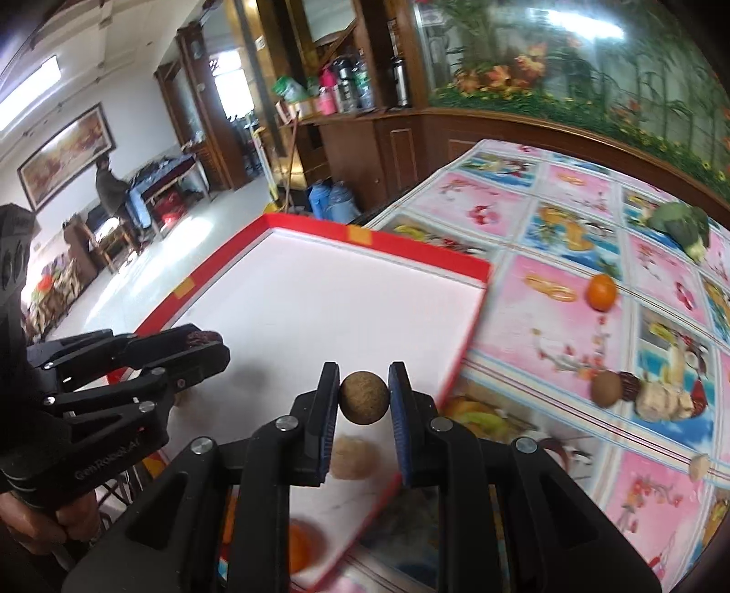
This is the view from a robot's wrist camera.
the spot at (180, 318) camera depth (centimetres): 24.9
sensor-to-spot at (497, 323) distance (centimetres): 20.0
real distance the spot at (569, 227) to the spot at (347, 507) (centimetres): 36.1
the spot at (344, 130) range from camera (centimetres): 133.2
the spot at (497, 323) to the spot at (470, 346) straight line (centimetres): 3.2
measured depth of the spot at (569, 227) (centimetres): 26.6
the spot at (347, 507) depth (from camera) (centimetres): 12.6
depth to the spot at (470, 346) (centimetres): 19.1
